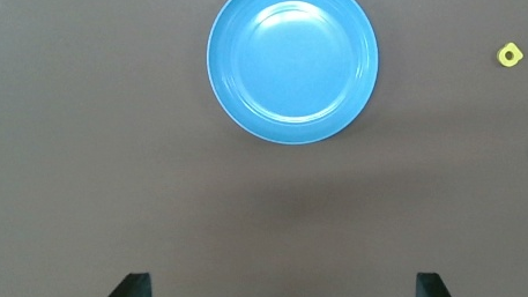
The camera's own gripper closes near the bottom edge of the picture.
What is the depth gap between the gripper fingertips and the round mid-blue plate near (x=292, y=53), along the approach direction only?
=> 37.9 centimetres.
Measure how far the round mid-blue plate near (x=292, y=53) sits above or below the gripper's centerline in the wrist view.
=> Up by 10.1 centimetres.
